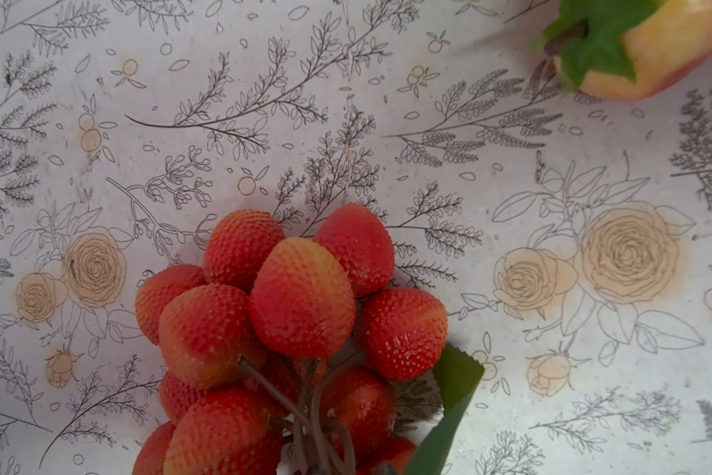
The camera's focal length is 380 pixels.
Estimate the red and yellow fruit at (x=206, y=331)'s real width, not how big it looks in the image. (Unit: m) 0.029 meters
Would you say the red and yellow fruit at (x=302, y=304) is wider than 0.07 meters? no
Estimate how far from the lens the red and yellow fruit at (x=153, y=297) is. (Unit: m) 0.160 meters
